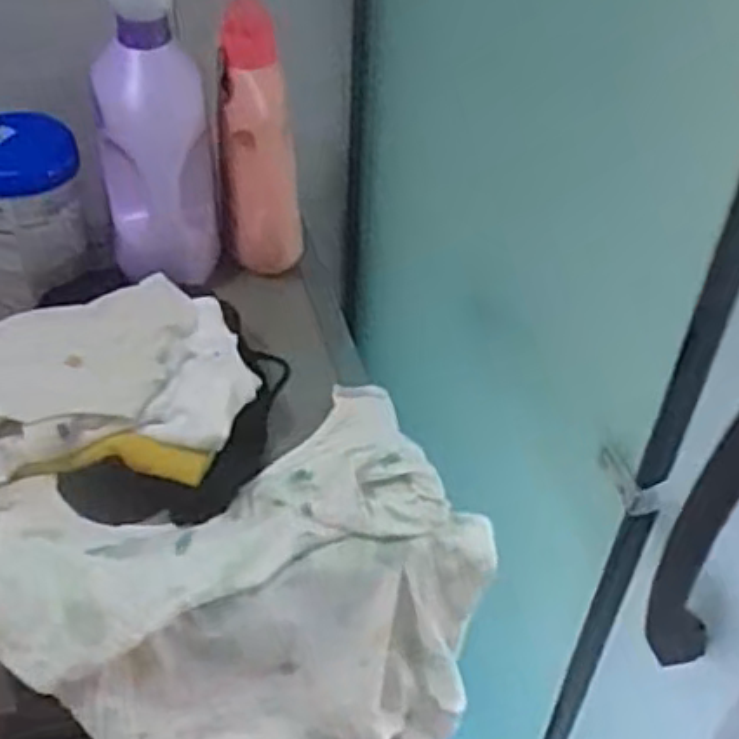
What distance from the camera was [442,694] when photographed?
922 mm

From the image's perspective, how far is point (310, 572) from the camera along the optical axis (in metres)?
0.849

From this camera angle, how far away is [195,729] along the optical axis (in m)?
0.855

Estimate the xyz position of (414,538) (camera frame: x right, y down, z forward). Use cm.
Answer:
(4.0, 15.2, 87.3)

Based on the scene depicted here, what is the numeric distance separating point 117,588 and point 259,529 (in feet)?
0.436

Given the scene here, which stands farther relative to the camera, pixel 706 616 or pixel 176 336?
pixel 176 336

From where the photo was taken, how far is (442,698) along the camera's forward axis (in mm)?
923

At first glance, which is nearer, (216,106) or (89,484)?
(89,484)

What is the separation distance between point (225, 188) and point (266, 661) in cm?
53.2

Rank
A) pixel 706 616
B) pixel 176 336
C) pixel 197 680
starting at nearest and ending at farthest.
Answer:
pixel 706 616 < pixel 197 680 < pixel 176 336

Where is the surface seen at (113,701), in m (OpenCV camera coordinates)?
(-0.218, 0.283, 0.811)

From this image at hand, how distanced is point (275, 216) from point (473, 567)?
483 mm

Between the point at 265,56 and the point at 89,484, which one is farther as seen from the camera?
the point at 265,56

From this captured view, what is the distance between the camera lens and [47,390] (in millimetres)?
880

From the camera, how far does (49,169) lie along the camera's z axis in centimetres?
105.5

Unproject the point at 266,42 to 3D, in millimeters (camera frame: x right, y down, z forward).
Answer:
(-107, -338, 1022)

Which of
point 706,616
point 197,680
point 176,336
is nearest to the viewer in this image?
point 706,616

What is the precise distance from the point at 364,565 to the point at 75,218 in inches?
20.42

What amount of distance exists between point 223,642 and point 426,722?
241 mm

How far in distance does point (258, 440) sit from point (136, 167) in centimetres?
35.5

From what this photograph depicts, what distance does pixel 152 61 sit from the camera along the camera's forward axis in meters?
1.010

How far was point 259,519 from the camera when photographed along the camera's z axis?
870 millimetres

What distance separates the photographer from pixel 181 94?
103.9 centimetres
